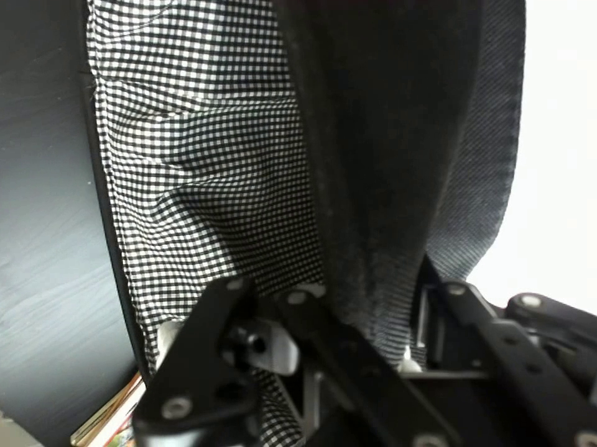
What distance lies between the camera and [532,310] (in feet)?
0.377

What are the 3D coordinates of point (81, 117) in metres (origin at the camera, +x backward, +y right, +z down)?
(-0.460, -0.215, -0.105)

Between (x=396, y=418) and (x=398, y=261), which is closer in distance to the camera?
(x=396, y=418)

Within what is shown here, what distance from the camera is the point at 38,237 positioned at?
0.480 m

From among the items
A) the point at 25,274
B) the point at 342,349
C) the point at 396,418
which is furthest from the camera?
the point at 25,274

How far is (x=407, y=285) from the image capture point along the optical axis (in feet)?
0.445

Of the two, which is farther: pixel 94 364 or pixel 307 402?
pixel 94 364

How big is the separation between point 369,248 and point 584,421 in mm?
65

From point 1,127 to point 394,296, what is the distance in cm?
44.7

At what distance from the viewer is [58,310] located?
51.1 centimetres

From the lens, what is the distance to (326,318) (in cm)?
11.4

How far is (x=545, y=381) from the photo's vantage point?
0.083 meters

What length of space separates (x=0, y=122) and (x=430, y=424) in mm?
487

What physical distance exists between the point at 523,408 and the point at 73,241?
0.503 m

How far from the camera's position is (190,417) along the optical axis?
3.27 inches

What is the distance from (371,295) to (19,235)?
1.516 ft

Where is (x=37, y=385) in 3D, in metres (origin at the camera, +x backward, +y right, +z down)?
(-0.524, -0.296, 0.184)

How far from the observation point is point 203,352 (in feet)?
0.328

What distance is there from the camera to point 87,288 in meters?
0.517

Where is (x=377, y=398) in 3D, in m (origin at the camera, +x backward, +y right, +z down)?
(-0.080, 0.014, 0.031)

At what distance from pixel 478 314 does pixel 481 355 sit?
19 millimetres

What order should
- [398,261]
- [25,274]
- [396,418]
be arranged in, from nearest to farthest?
[396,418], [398,261], [25,274]

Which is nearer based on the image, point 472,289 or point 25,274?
point 472,289
